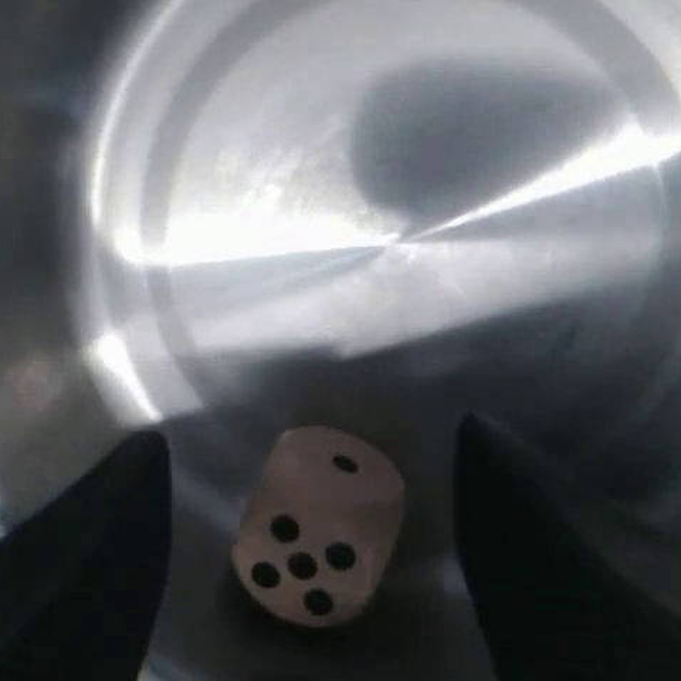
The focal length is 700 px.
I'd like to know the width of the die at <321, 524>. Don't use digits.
three centimetres
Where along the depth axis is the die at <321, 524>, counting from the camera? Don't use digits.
thirteen centimetres
